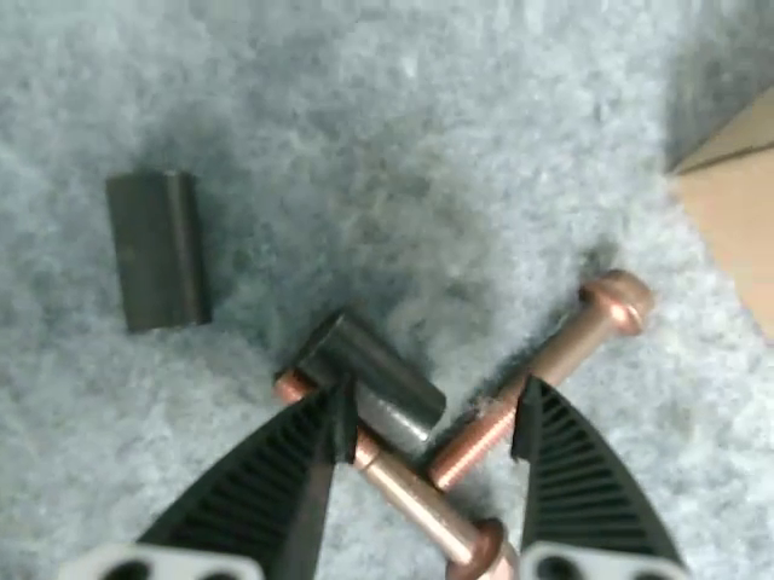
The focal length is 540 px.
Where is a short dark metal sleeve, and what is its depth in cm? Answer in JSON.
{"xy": [151, 206], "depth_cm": 11.8}
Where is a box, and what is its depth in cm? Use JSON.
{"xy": [723, 181], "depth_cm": 15.1}
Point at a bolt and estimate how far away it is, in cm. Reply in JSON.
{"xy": [619, 301], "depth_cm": 14.5}
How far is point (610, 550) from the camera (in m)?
0.078
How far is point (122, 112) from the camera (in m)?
0.128
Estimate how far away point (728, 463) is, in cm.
17.4
